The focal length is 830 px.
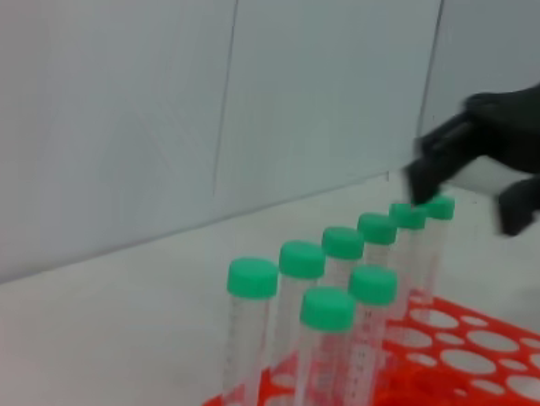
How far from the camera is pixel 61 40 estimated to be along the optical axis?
1.787 ft

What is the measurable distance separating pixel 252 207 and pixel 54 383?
34.5 cm

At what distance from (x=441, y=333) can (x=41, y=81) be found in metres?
0.30

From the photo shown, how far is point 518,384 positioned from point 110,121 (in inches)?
12.87

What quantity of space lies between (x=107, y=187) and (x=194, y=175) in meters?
0.10

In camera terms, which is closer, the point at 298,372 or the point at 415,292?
the point at 298,372

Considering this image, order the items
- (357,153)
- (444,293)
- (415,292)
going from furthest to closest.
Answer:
1. (357,153)
2. (444,293)
3. (415,292)

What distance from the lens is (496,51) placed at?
93.7 cm

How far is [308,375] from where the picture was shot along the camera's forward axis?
13.73 inches

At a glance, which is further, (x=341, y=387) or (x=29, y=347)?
(x=29, y=347)

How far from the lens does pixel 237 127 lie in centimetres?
72.4

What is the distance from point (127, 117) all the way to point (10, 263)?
131 mm

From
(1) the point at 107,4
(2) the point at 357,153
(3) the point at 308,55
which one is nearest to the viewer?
(1) the point at 107,4

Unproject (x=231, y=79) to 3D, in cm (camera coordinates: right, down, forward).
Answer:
(-3.2, -10.3, 69.5)

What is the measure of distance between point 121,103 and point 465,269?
0.33 m

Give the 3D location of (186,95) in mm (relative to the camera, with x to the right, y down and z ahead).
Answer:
(-66, -85, 658)

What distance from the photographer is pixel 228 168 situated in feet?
2.41

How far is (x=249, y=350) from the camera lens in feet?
1.21

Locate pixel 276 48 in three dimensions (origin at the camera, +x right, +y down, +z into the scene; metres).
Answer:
(0.006, -0.136, 0.732)

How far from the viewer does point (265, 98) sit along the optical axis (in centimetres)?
74.2

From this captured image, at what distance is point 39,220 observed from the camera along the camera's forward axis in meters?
0.58

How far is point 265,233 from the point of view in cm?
74.0

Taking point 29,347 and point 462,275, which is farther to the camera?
point 462,275
